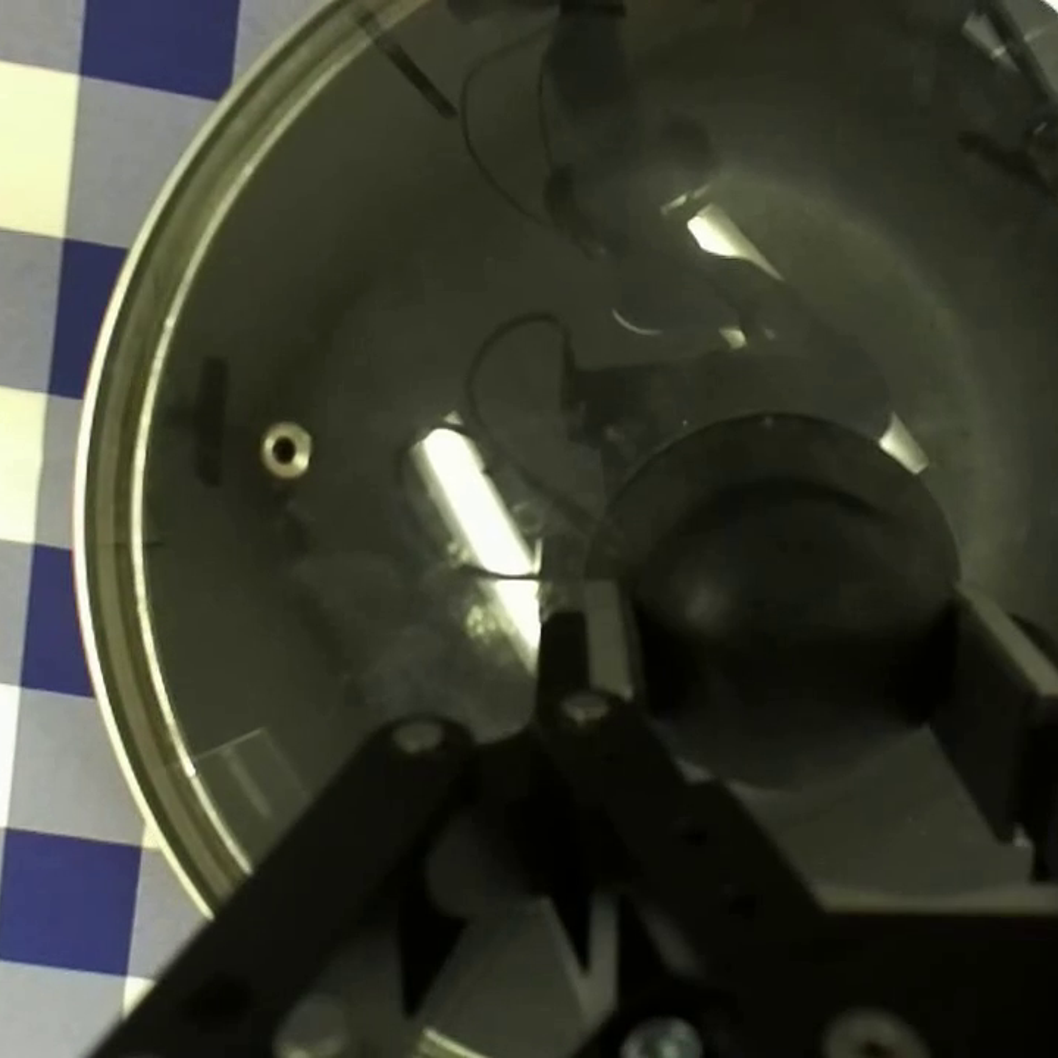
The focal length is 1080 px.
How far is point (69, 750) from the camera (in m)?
0.321
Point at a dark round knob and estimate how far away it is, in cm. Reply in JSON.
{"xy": [789, 531], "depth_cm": 15.4}
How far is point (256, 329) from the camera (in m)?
0.208
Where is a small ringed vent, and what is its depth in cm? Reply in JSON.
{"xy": [284, 450], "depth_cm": 21.2}
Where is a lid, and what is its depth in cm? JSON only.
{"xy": [459, 324], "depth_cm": 20.8}
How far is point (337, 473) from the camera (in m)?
0.212
